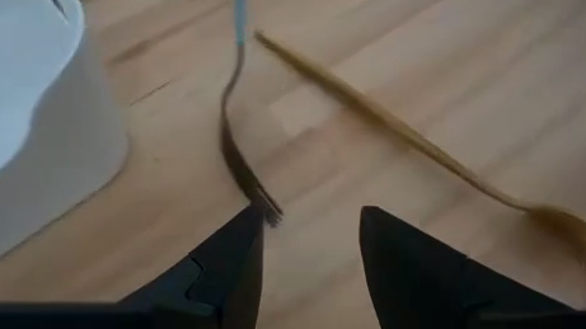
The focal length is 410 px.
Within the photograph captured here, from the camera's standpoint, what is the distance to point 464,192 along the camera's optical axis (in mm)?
194

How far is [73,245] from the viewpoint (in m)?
0.171

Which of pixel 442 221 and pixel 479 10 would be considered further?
pixel 479 10

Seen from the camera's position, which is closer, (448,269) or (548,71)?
(448,269)

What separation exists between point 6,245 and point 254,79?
13.2 centimetres

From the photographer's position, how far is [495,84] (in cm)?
22.0

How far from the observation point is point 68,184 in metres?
0.156

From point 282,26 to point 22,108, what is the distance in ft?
0.454

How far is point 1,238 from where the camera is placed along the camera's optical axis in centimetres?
15.4

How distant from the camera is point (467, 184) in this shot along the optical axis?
0.196m

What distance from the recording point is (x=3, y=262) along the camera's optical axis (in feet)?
0.546

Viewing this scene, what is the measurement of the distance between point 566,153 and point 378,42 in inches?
4.32

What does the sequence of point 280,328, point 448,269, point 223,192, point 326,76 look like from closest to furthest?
point 448,269, point 280,328, point 223,192, point 326,76

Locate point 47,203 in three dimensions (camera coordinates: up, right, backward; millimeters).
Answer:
(-15, -96, -156)

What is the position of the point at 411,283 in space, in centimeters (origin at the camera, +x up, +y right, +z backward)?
(-2.2, 2.1, -7.6)

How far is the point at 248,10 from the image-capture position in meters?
0.228

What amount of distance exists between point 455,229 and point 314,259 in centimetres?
6.6

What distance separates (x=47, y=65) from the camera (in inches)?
7.87

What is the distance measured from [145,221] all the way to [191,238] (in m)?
0.022

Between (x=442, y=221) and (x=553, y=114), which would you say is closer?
(x=442, y=221)

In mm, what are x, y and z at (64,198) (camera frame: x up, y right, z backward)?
(-14, -93, -163)

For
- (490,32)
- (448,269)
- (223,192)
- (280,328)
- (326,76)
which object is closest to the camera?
(448,269)

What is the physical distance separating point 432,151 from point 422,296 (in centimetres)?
14.0
